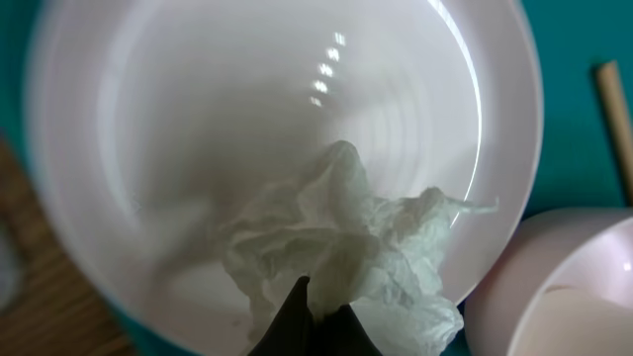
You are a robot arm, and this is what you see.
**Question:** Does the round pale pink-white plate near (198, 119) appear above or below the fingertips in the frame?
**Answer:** above

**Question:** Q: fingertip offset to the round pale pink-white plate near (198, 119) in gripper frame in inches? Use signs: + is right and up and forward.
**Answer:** (-1.8, 1.5, 2.1)

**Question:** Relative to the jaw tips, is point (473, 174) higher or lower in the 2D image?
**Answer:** higher

